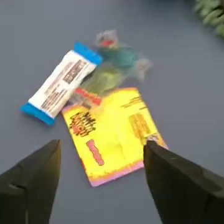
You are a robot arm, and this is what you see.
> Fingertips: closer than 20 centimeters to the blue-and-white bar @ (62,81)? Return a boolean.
True
